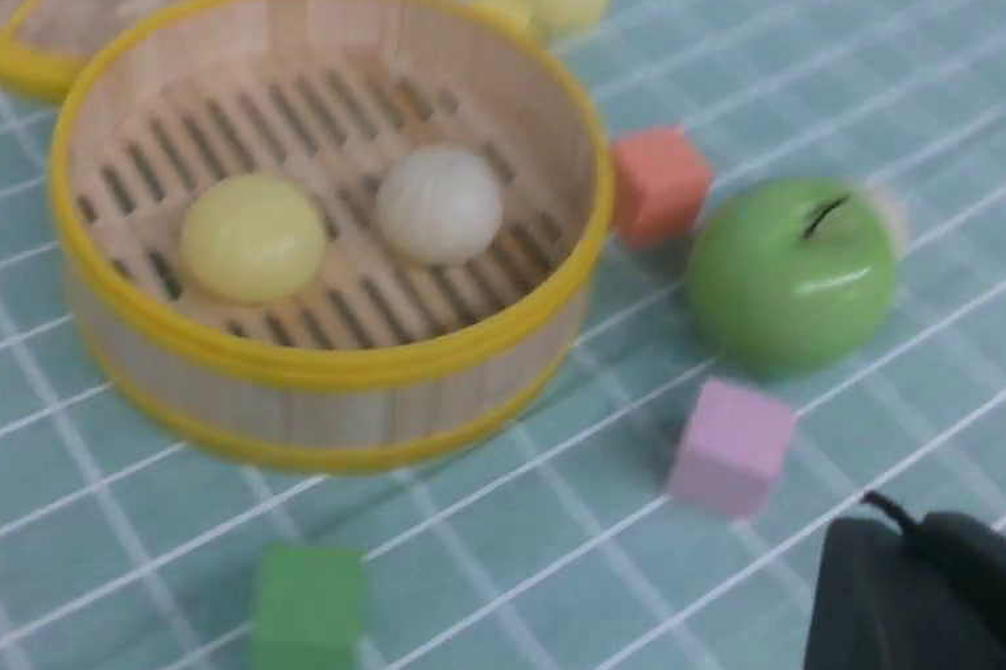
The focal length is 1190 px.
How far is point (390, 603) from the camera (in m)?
0.407
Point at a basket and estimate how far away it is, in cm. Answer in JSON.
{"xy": [327, 365], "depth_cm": 39.2}
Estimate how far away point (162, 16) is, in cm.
50.9
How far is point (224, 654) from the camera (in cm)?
38.5
